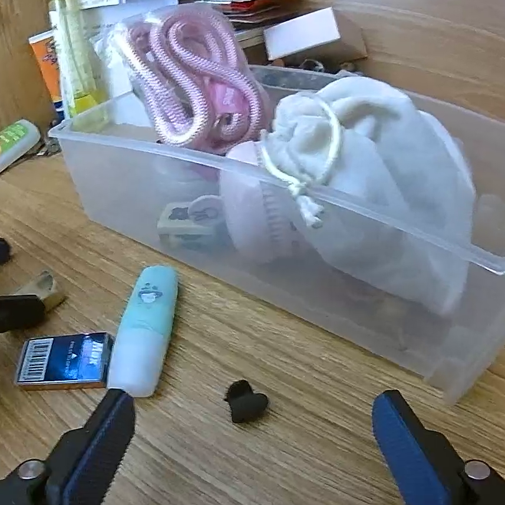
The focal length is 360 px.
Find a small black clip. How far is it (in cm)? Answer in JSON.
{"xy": [246, 399], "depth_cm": 13.8}
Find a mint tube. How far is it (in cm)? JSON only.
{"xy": [145, 335], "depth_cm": 15.3}
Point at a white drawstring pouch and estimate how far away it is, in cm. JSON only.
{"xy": [382, 182], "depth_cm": 11.2}
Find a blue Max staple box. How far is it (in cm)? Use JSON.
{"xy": [62, 361], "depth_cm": 15.3}
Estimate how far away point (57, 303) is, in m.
0.19
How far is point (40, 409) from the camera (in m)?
0.14
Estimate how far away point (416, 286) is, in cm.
11.3
